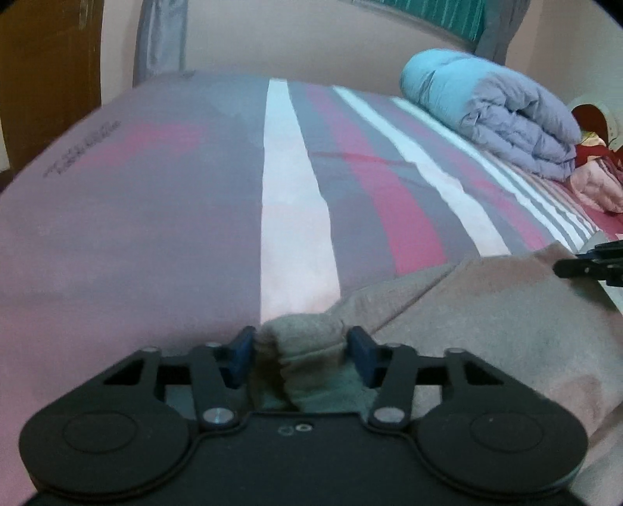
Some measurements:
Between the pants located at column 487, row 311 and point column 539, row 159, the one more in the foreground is the pants located at column 487, row 311.
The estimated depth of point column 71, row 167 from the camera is 24.1cm.
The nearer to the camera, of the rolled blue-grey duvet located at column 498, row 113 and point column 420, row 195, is point column 420, row 195.
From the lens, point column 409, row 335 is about 15.6cm away.
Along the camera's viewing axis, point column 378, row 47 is 110.6cm out.
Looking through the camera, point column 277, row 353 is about 13.2cm away.
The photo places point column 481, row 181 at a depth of 39.1cm.
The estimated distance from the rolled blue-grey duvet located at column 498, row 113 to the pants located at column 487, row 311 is 66.8cm.
